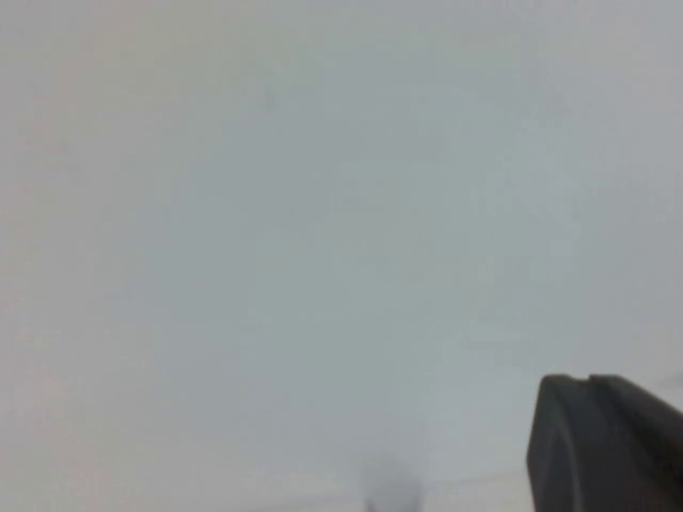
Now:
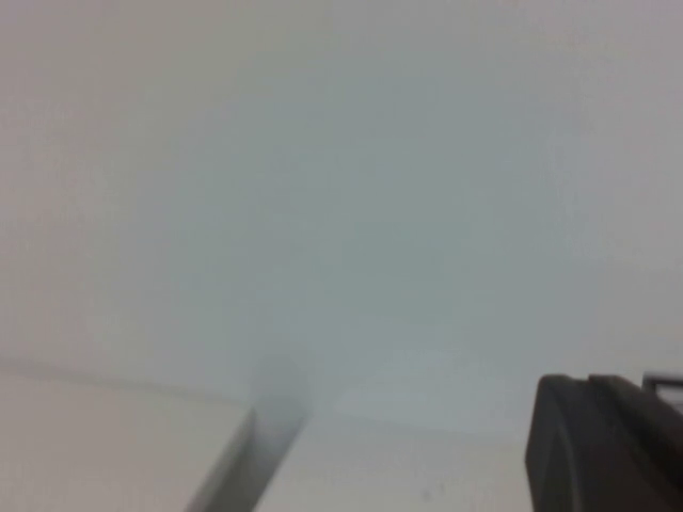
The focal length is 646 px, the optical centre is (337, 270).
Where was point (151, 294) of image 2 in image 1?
[219, 428]
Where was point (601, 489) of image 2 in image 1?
on the gripper
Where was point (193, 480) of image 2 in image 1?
out of view
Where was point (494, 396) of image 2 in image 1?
hidden
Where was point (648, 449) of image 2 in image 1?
on the gripper
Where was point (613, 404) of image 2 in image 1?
on the gripper
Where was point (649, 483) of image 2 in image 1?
on the gripper
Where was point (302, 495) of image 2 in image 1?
out of view
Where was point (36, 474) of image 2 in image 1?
out of view
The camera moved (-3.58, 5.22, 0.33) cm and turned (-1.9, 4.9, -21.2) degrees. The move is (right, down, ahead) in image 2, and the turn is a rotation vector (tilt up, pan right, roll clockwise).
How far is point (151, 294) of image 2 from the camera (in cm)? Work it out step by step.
In image 1: (219, 428)
Lens distortion: small
With the camera's turn undone = (219, 428) rotated by (1.9, -4.9, 21.2) degrees = (117, 345)
Parallax in y = 345 - 294 = 51 px
Pixels from centre = 345 - 270 = 75 px
Depth = (focal length × move down - pixels from centre × move ahead) / parallax = (646 × 5.22 - 75 × 0.33) / 51 = (3372.12 - 24.75) / 51 = 3347.37 / 51 = 65.6 cm
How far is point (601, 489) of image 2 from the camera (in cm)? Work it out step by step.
In image 1: it moves with the camera, so can't triangulate
Depth by eye ≈ 7.5 cm
